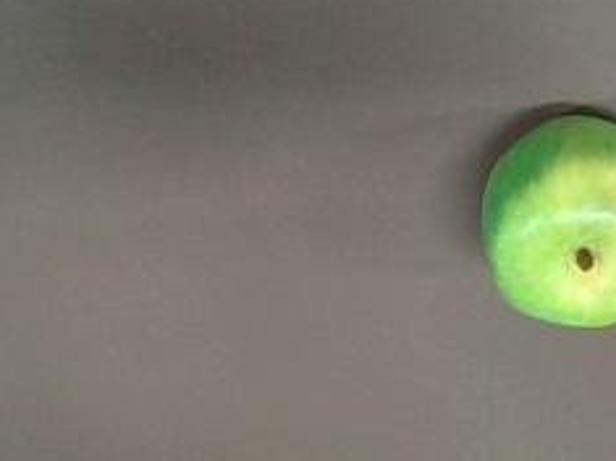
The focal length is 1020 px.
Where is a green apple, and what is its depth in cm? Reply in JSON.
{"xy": [580, 195], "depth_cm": 37.9}
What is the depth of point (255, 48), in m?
0.409
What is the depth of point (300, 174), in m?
0.447
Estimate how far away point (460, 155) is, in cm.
43.7
